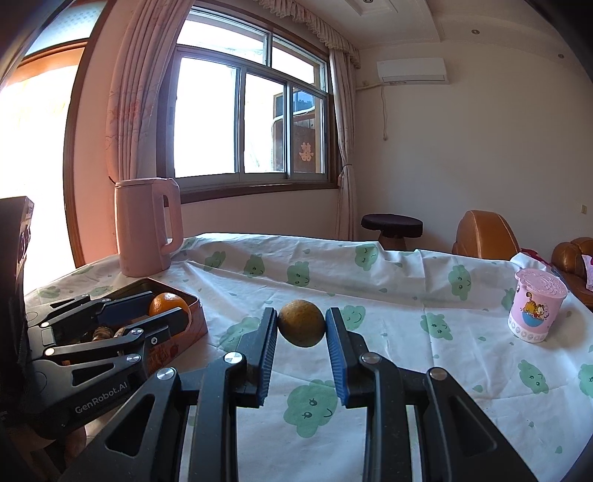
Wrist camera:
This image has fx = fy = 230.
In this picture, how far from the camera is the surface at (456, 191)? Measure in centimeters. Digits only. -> 183.4
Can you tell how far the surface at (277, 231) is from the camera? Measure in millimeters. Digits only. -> 1795
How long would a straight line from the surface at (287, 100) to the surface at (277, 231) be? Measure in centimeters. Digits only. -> 116.8
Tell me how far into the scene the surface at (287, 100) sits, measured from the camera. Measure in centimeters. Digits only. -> 164.8
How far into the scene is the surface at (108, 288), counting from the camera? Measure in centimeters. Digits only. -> 35.5
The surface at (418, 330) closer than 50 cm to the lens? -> Yes.
